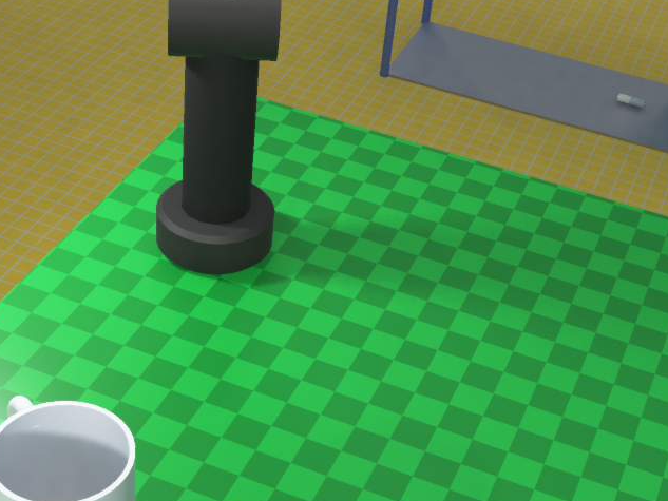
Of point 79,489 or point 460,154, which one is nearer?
point 79,489

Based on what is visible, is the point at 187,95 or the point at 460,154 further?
the point at 460,154

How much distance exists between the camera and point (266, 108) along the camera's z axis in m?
1.162

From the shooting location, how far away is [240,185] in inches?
37.32

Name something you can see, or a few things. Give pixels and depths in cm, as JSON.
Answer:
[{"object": "mug", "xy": [60, 462], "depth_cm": 75.5}]

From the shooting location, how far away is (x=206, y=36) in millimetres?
860

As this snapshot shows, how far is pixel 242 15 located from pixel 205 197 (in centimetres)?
15.0

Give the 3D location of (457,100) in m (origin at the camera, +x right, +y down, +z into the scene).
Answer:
(0.227, -0.275, 2.438)

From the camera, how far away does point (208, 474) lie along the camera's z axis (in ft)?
2.670

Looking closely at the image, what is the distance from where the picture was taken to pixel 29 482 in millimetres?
753

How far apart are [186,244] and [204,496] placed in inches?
8.59

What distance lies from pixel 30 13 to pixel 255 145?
5.184 ft

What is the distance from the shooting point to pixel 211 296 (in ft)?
3.114

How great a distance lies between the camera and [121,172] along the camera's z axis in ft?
7.083

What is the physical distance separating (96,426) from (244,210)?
272 mm

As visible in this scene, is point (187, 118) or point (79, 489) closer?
point (79, 489)

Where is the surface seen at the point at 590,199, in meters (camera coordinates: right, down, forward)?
(0.211, -0.042, 1.092)

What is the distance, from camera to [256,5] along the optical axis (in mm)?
854
